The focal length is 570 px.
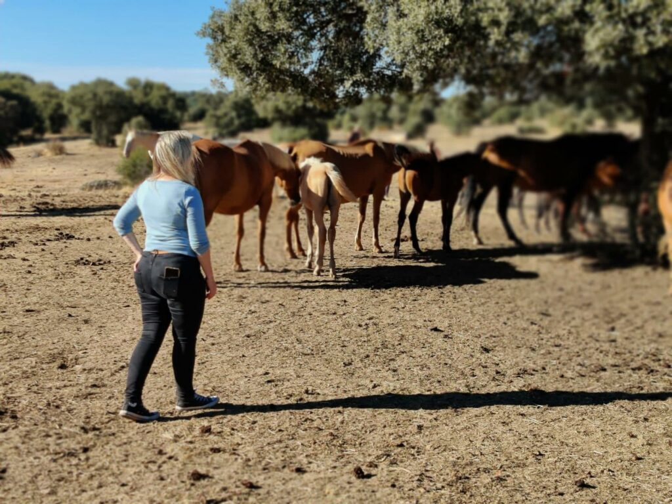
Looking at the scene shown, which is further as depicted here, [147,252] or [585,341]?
[585,341]

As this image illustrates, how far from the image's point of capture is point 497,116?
3.64m

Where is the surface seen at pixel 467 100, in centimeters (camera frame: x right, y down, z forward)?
(132, -152, 573)

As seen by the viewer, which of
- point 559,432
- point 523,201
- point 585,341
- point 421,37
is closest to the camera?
point 523,201

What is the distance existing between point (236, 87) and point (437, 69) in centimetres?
269

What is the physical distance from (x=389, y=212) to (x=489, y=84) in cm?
176

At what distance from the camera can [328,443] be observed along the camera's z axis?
4246mm

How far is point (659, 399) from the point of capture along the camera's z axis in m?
5.50

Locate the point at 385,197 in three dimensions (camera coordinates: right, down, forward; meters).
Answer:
(0.54, -0.59, 6.22)

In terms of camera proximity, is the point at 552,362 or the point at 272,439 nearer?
the point at 272,439

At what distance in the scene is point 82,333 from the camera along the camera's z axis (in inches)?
217

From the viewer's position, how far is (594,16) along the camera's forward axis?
20.4ft

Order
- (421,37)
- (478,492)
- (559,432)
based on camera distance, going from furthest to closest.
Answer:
(421,37) → (559,432) → (478,492)

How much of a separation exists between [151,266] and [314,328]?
8.11ft

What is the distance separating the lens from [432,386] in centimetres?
532

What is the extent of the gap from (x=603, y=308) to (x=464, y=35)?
15.3 ft

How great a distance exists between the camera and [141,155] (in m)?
6.27

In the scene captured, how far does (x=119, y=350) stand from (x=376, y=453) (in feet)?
8.71

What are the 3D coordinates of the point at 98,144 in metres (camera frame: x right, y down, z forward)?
(-3.04, -1.38, 7.34)

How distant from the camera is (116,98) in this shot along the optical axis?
807 cm

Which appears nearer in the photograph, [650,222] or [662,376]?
[650,222]

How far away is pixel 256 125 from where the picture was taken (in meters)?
13.7

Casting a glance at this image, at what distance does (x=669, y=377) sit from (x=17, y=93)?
28.1ft
